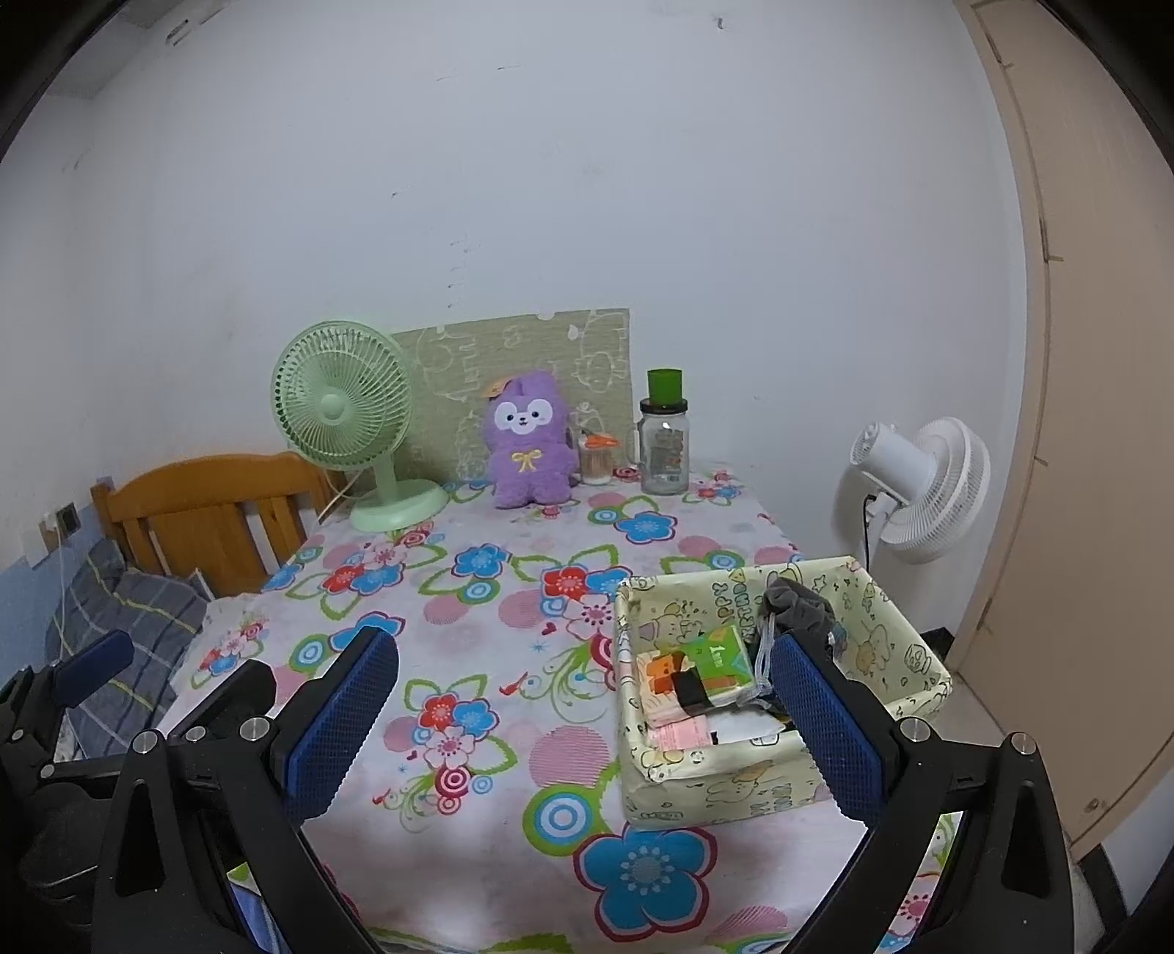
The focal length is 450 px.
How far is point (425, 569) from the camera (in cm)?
53.9
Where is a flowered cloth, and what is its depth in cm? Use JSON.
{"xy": [475, 826], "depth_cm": 23.4}
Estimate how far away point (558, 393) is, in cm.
71.9
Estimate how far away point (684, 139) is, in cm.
57.4
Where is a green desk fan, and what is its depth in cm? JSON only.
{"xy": [340, 379], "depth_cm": 50.8}
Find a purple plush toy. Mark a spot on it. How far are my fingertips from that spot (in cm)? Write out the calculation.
Where the fingertips would meet: pixel (587, 627), depth ~ 12.9 cm
Purple plush toy: pixel (532, 461), depth ~ 66.3 cm
Forward = object depth - fingertip depth = 66.3 - 12.9 = 53.4 cm
Right of the fingertips ~ -7.6 cm
Down from the fingertips ~ -9.7 cm
Total distance = sqrt(forward**2 + right**2 + down**2) = sqrt(53.4**2 + (-7.6)**2 + (-9.7)**2) = 54.8 cm
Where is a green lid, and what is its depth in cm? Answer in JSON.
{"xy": [662, 379], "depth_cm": 62.2}
